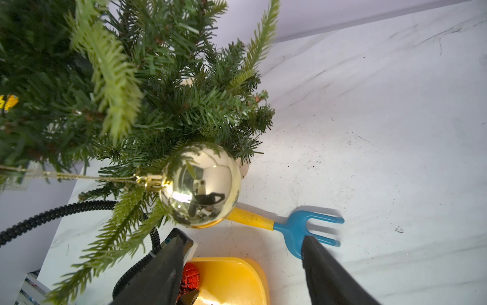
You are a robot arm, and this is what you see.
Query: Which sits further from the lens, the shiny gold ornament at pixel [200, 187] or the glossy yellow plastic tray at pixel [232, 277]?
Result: the glossy yellow plastic tray
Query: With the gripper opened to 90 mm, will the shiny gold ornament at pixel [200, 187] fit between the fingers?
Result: yes
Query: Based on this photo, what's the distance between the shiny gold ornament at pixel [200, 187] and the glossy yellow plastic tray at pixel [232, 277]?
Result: around 295 mm
